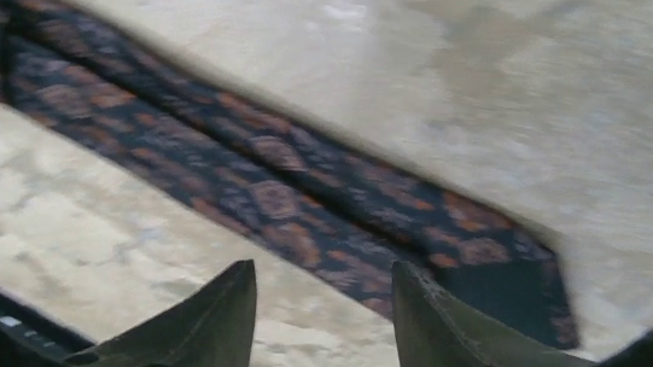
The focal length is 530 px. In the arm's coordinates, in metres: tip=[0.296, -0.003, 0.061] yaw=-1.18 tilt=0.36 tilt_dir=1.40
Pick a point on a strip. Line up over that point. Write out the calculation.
Strip: at (344, 213)
Spot straight below the gripper: (365, 169)
Offset right in the image ≈ -0.008 m
Offset up in the image ≈ -0.023 m
Image right, in the arm's axes = (cos(yaw), sin(yaw)) = (cos(-1.18), sin(-1.18)) = (0.381, -0.925)
Image up, in the arm's axes = (-sin(yaw), cos(yaw)) = (0.925, 0.381)
Move = offset right * image right + offset up * image up = -0.008 * (0.381, -0.925) + (-0.023) * (0.925, 0.381) = (-0.024, -0.001) m
Goal = tip + move = (0.296, -0.003) + (-0.024, -0.001) = (0.272, -0.004) m
Distance to move = sqrt((-0.024)^2 + (-0.001)^2) = 0.024 m
Lined up before the move (within 0.02 m)? 0.024 >= 0.02, so no
